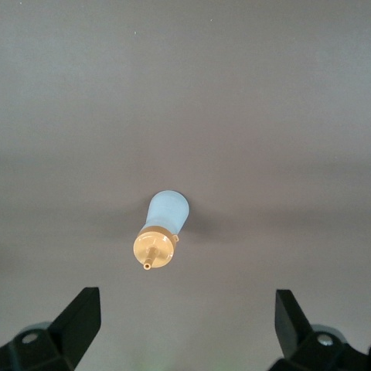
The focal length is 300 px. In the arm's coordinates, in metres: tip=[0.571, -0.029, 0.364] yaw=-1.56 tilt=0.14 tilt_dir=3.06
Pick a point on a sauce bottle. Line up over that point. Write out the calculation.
Sauce bottle: pixel (162, 230)
Where the gripper would land: (203, 168)
Offset right in the image: about -0.052 m
Offset up in the image: about -0.055 m
Image right, in the arm's axes = (cos(yaw), sin(yaw)) = (cos(-1.56), sin(-1.56)) = (0.011, -1.000)
Image up, in the arm's axes = (-sin(yaw), cos(yaw)) = (1.000, 0.011)
Move = offset right * image right + offset up * image up = -0.052 * (0.011, -1.000) + (-0.055) * (1.000, 0.011) = (-0.056, 0.051) m
New position = tip + move = (0.571, -0.029) + (-0.056, 0.051) = (0.515, 0.022) m
Distance to move = sqrt((-0.056)^2 + 0.051^2) = 0.076 m
Lined up already (within 0.02 m)? 0.076 >= 0.02, so no
